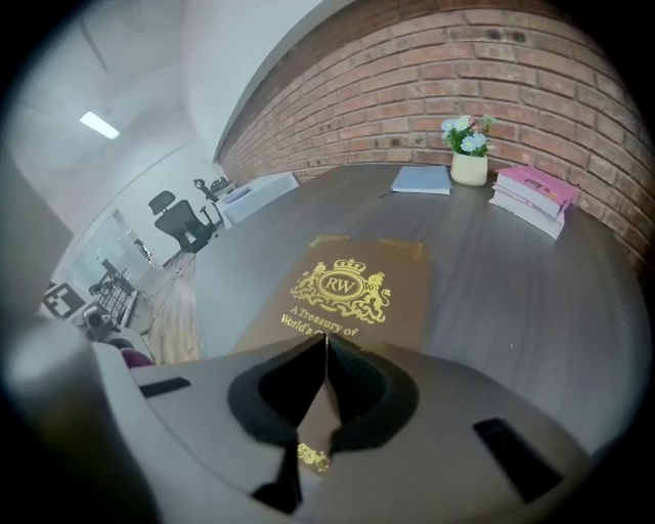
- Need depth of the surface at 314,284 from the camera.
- About 16.0 cm
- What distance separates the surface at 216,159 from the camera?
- About 247.8 cm
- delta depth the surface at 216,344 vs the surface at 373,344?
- About 8.6 cm
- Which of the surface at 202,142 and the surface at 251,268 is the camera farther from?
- The surface at 202,142
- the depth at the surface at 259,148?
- About 123.1 cm
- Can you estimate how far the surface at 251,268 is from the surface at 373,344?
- About 27.9 cm
